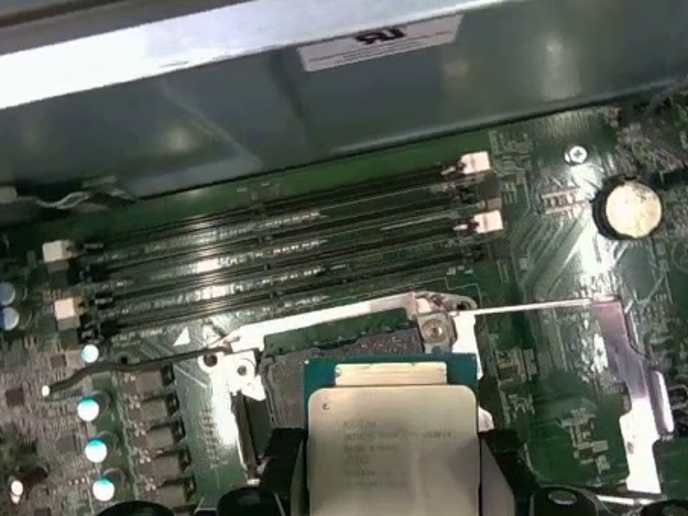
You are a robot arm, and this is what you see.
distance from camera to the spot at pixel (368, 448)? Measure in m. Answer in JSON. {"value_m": 0.154}
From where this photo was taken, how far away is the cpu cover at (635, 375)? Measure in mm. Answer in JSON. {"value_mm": 216}
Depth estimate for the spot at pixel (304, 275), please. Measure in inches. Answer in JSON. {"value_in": 8.7}
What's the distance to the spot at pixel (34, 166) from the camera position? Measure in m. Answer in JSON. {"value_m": 0.160}
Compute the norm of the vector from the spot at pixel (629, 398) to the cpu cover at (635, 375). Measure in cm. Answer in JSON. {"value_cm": 0.9}
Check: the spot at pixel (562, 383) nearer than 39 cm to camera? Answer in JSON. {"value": true}
